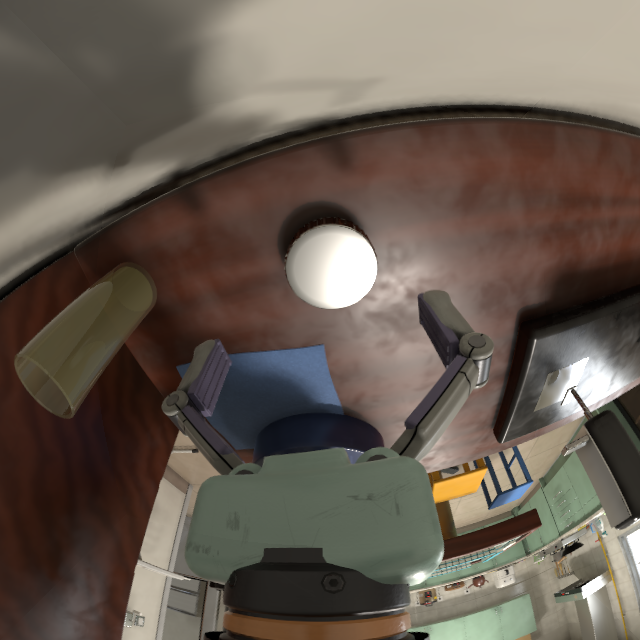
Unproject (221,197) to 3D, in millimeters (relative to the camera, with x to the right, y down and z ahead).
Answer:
(-70, -88, 185)

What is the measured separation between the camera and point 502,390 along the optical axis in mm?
298

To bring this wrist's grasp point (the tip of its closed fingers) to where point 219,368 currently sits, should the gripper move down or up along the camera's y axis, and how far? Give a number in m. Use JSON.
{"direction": "down", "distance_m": 0.018}

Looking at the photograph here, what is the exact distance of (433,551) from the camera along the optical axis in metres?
0.035

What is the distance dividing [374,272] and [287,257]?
0.198ft

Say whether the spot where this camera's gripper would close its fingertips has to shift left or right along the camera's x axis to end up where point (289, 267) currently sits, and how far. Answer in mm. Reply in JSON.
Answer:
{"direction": "left", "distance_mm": 20}

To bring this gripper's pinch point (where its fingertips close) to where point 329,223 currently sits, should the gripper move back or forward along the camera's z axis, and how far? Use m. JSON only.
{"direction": "forward", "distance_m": 0.051}

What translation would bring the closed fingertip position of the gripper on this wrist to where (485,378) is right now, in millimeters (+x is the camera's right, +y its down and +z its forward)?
(57, 16, -44)

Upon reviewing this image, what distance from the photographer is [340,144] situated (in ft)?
0.545

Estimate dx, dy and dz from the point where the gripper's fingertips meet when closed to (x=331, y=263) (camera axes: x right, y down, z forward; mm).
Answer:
(9, -42, 61)

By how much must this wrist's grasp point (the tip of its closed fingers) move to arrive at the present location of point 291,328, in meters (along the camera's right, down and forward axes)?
(-0.023, 0.003, 0.117)

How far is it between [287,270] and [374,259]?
6.0 centimetres

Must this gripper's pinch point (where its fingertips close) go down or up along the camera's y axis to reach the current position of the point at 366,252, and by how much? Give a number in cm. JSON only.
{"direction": "up", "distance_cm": 4.9}

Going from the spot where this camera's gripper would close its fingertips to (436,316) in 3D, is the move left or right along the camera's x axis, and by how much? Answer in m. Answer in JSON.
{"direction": "right", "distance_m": 0.045}

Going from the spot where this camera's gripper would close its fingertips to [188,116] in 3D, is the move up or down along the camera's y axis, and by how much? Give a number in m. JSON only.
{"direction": "up", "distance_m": 0.062}

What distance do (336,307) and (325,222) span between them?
6.3 centimetres

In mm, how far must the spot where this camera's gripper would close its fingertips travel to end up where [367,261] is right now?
82

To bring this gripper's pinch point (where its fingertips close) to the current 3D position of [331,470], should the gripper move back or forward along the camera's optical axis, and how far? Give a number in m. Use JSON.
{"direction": "back", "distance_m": 0.075}

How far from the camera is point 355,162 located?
17.3 cm

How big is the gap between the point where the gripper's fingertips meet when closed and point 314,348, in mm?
128
